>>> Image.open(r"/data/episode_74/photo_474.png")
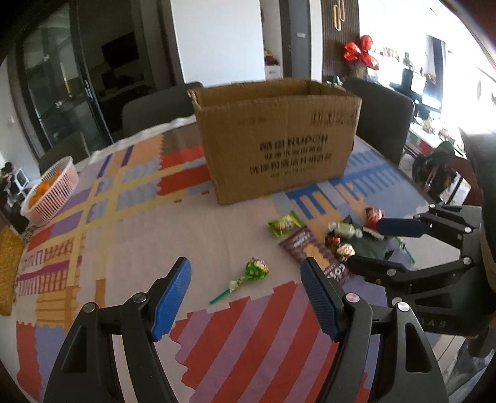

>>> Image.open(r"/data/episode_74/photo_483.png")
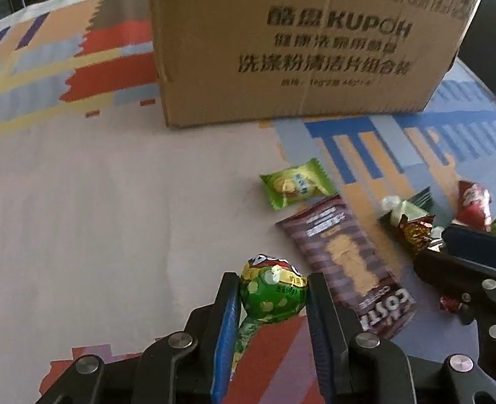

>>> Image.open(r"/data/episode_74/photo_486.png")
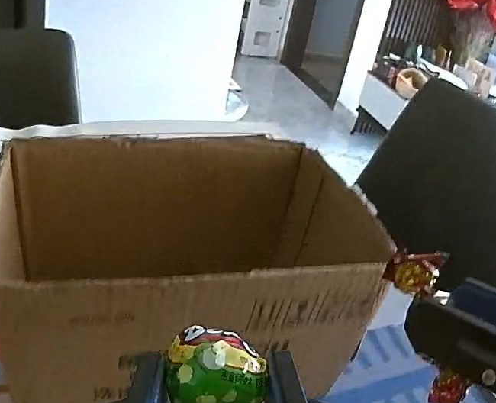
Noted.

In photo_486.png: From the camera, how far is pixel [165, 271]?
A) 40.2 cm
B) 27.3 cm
A
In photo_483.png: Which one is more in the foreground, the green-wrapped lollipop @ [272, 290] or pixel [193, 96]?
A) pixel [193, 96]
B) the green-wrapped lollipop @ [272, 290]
B
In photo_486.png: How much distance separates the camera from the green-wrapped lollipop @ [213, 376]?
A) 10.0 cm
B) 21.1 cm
A
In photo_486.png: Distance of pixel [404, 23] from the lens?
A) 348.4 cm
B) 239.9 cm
B
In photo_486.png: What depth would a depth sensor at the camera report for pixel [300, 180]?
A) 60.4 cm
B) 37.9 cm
B
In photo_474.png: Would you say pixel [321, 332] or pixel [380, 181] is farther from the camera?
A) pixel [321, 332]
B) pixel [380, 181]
B
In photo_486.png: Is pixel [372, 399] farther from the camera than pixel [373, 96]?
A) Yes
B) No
B
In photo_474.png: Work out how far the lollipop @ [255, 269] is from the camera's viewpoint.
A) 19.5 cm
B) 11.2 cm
A
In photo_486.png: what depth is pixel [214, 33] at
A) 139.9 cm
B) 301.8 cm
A
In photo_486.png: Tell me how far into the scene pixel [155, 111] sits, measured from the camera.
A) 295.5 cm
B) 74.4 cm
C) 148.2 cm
C
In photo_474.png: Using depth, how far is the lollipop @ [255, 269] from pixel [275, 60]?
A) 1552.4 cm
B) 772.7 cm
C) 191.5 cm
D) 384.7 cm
D
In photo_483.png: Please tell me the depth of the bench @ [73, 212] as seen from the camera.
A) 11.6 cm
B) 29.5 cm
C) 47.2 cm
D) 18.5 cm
D
